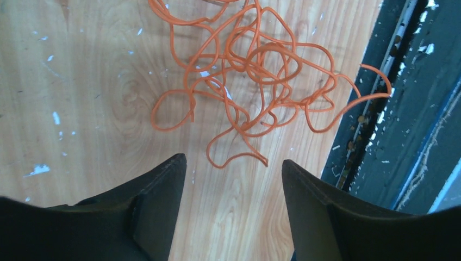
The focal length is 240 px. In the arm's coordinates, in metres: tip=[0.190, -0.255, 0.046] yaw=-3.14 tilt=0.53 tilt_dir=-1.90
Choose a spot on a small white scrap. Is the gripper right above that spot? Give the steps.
Small white scrap: pixel (55, 113)
Going straight down, the gripper lands at: (225, 139)
Error right in the picture ≈ -0.113 m
Error up in the picture ≈ 0.026 m
Picture right, in the arm's axes = (cos(yaw), sin(yaw)) = (cos(-3.14), sin(-3.14)) = (-1.000, -0.002)
Picture up, in the arm's axes = (-sin(yaw), cos(yaw)) = (0.002, -1.000)
Move = error right * picture right + error up * picture up = -0.113 * (-1.000, -0.002) + 0.026 * (0.002, -1.000) = (0.113, -0.026) m
New position = tip + move = (0.190, -0.255) + (0.113, -0.026) = (0.303, -0.281) m
Length of the move = sqrt(0.113^2 + (-0.026)^2) = 0.116 m
Lined up (within 0.02 m)? 0.116 >= 0.02, so no
